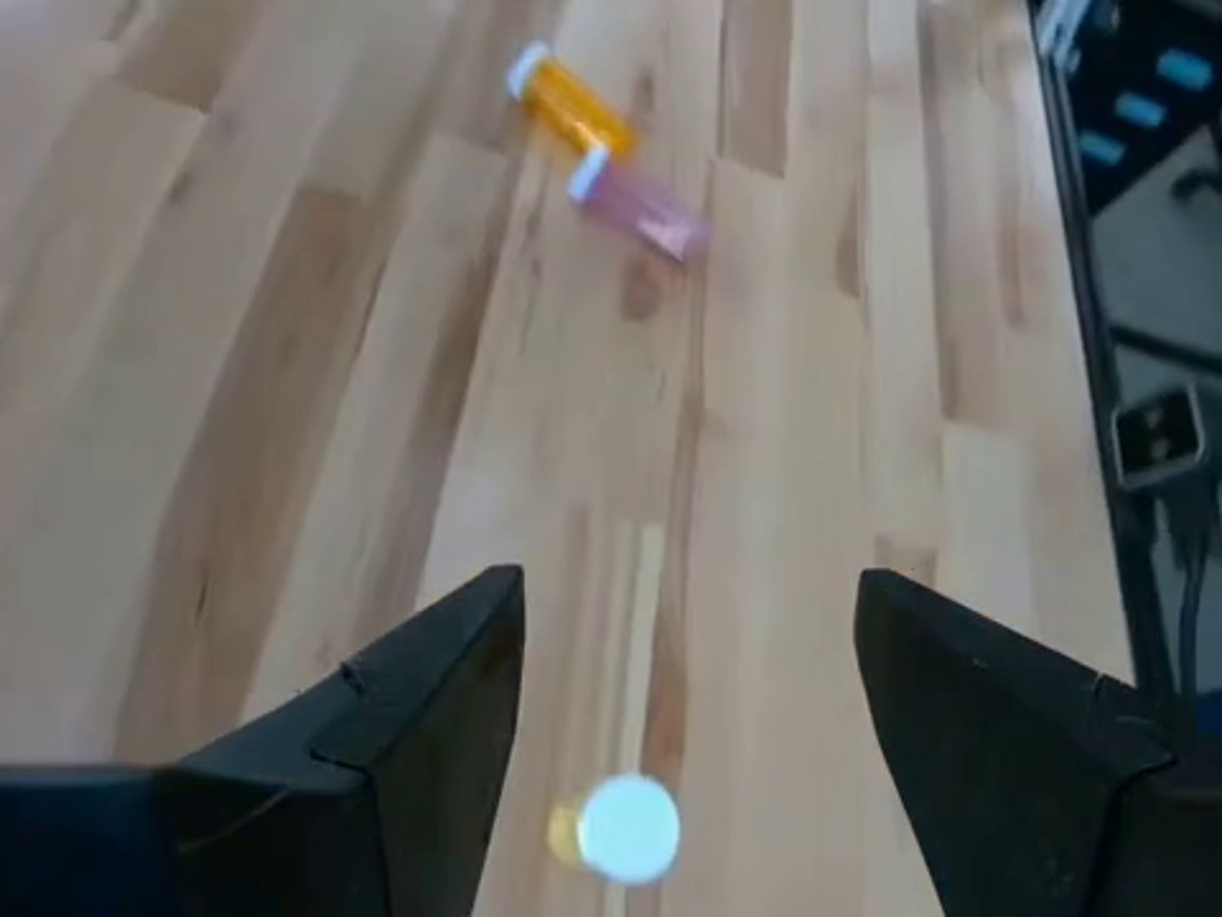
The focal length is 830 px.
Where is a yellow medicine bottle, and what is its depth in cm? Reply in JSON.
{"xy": [566, 105], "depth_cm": 38.8}
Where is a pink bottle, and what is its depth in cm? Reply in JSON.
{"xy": [617, 194], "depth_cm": 39.1}
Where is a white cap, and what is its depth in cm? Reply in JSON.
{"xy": [630, 826], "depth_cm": 22.0}
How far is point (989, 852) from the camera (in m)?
0.076
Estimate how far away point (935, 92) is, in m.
0.506
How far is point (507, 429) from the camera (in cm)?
32.6
